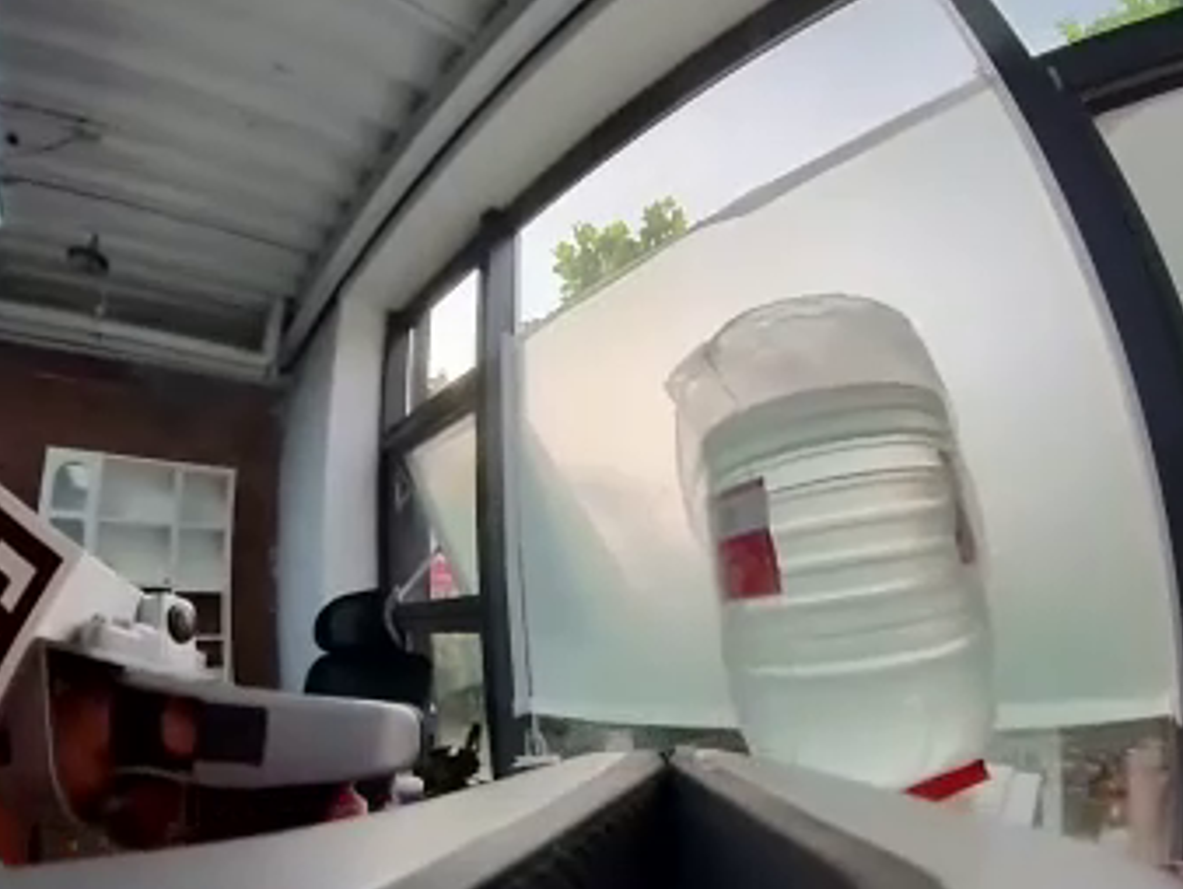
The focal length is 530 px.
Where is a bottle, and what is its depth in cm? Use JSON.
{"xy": [848, 547], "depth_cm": 39.7}
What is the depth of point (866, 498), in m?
0.402
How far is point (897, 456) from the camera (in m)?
0.407
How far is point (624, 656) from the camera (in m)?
1.349
